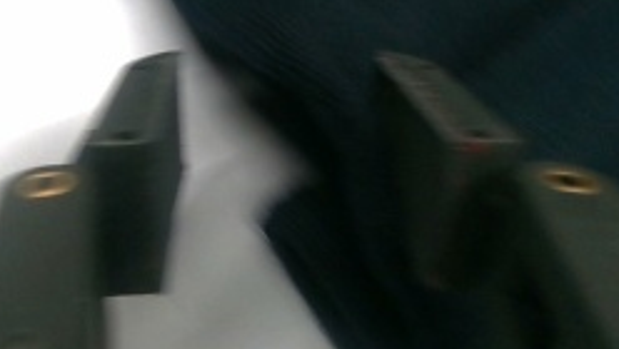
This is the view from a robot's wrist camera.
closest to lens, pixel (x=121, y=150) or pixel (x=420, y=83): Pixel (x=121, y=150).
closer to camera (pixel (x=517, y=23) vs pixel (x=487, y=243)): Pixel (x=487, y=243).
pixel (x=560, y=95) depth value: 0.17 m.
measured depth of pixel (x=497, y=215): 0.09 m.
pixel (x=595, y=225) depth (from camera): 0.07 m.
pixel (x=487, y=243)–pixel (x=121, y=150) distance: 0.06 m.
